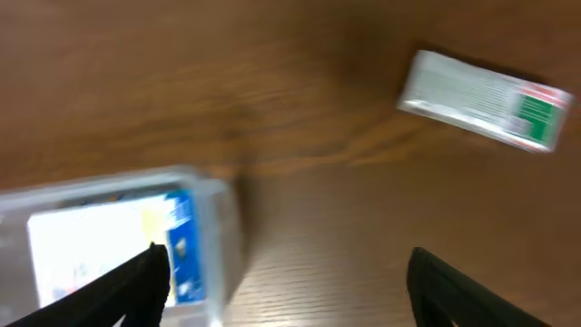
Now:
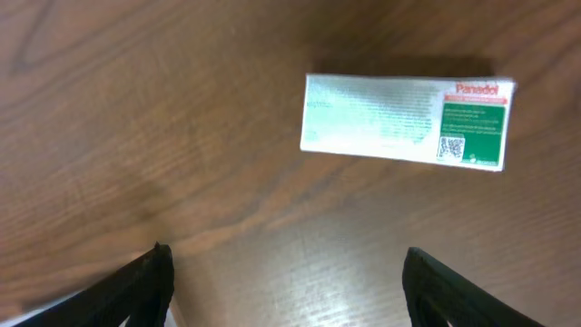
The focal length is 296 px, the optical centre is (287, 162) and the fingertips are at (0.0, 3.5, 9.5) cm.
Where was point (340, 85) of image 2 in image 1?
[448, 63]
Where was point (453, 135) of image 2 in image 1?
[519, 116]
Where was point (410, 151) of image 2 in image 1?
[488, 120]
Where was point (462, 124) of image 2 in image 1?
[526, 110]
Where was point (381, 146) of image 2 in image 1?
[468, 112]
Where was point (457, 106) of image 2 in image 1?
[526, 97]
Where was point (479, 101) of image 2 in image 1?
[542, 98]
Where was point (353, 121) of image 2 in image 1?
[452, 89]
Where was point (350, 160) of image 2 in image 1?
[430, 125]
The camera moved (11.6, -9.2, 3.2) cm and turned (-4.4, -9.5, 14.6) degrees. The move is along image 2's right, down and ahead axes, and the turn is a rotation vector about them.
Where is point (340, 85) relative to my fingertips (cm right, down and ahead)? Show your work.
Match in image 1: (448, 63)
Lens distortion: small
With the camera's turn undone = (448, 63) rotated by (4.4, 9.5, -14.6) degrees = (486, -26)
Shift in x = 486 - 340 = 146 px
Pixels from centre = 486 - 287 = 199 px
Depth = (focal length * move right - pixels from centre * move ahead) / shift = (296 * 11.6 - 199 * 3.2) / 146 = (3433.6 - 636.8) / 146 = 2796.8 / 146 = 19.2 cm
Right of the camera = (x - centre x) * depth / focal length = (340 - 287) * 19.2 / 296 = 3.4 cm
Down from the camera = (y - centre y) * depth / focal length = (85 - 162) * 19.2 / 296 = -5.0 cm
Offset = (right, down, depth) - fingertips = (3.4, -5.0, 19.2) - (0.0, 3.5, 9.5) = (3.4, -8.5, 9.7) cm
Between the fingers? no
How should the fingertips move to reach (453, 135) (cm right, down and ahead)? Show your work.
Match in image 1: (519, 116)
Lens distortion: small
With the camera's turn undone = (519, 116) rotated by (4.4, 9.5, -14.6) degrees = (591, 8)
Shift in x = 591 - 453 = 138 px
Pixels from centre = 591 - 287 = 304 px
Depth = (focal length * move right - pixels from centre * move ahead) / shift = (296 * 11.6 - 304 * 3.2) / 138 = (3433.6 - 972.8) / 138 = 2460.8 / 138 = 17.8 cm
Right of the camera = (x - centre x) * depth / focal length = (453 - 287) * 17.8 / 296 = 10.0 cm
Down from the camera = (y - centre y) * depth / focal length = (135 - 162) * 17.8 / 296 = -1.6 cm
Offset = (right, down, depth) - fingertips = (10.0, -1.6, 17.8) - (0.0, 3.5, 9.5) = (10.0, -5.1, 8.3) cm
Between the fingers? no
